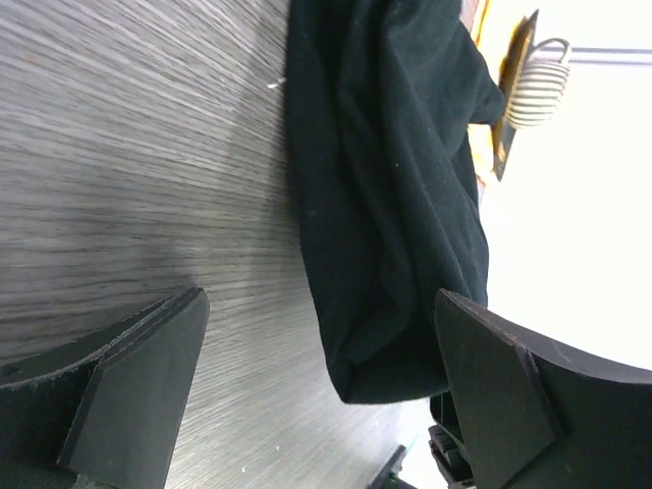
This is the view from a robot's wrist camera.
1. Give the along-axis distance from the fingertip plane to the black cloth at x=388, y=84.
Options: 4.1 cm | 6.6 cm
6.6 cm
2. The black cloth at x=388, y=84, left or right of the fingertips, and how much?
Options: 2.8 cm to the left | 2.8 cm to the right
2.8 cm to the right
